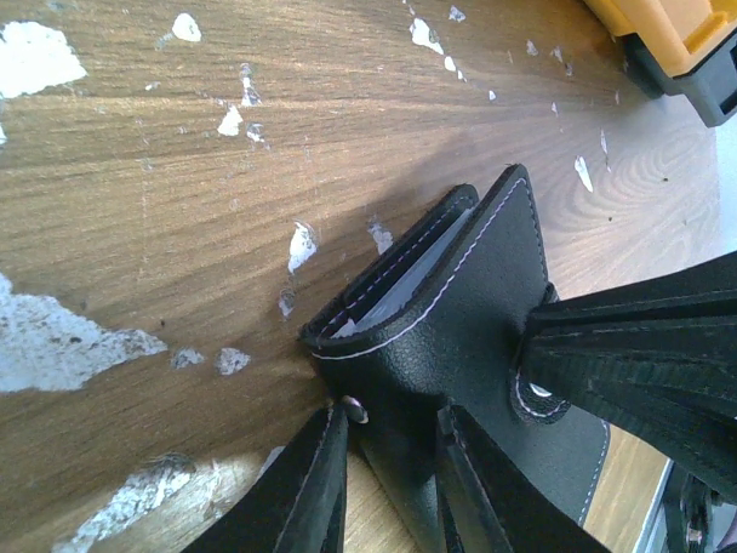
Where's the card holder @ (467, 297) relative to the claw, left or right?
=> right
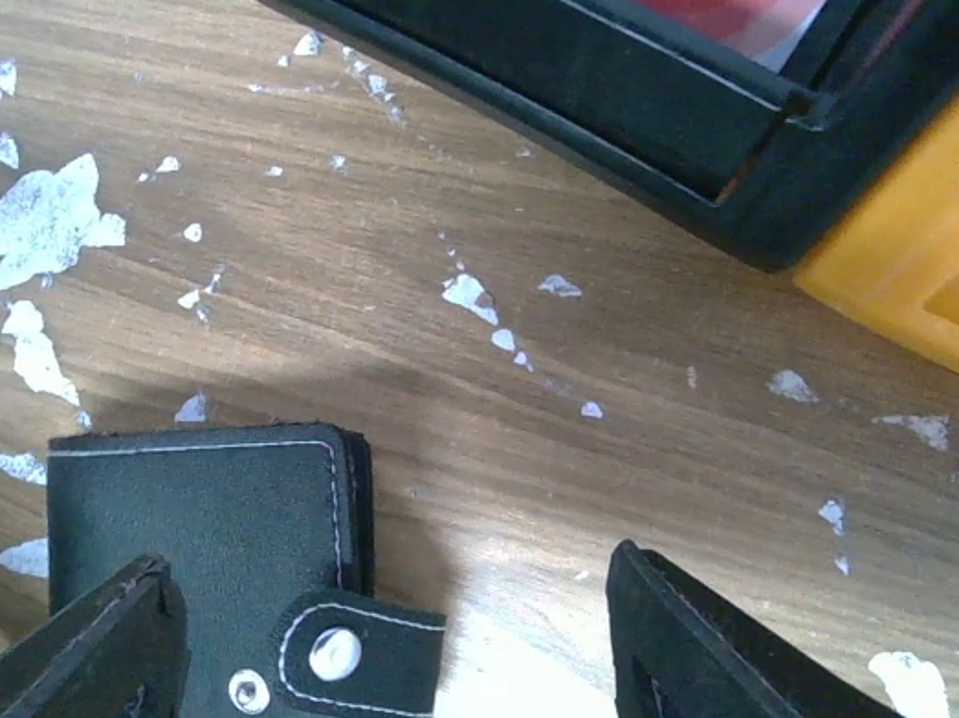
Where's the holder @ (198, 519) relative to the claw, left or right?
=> left
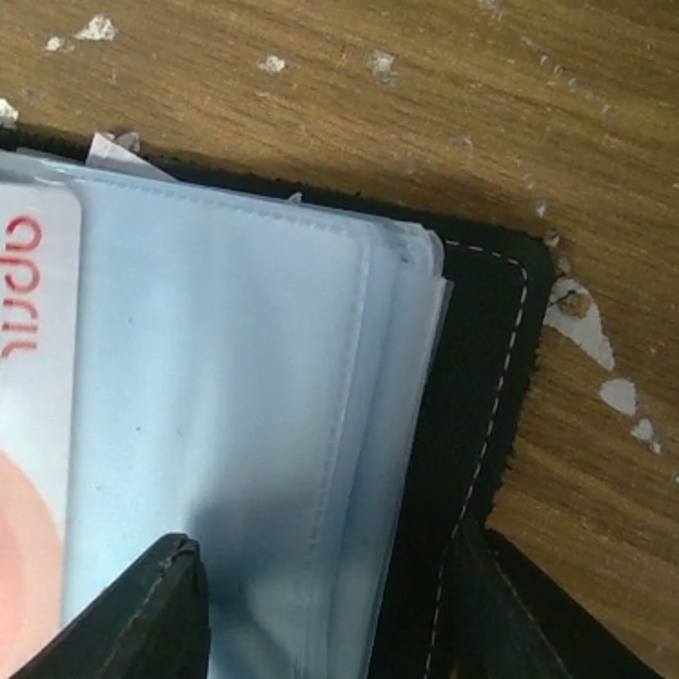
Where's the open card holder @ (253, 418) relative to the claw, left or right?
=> left
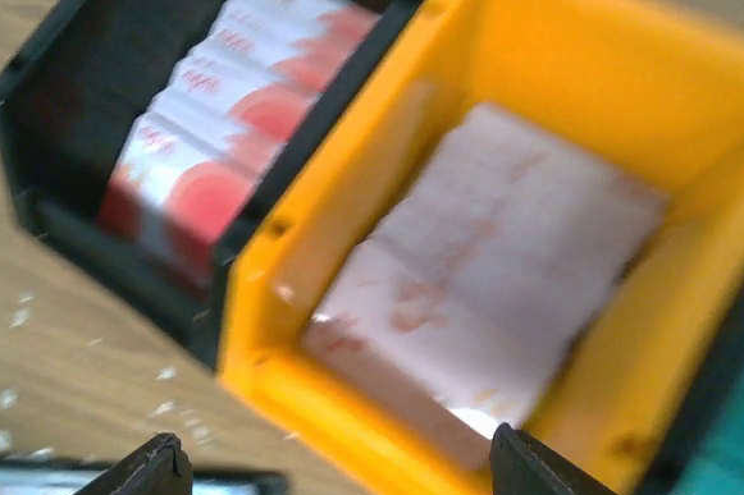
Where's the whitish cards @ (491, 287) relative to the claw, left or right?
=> right
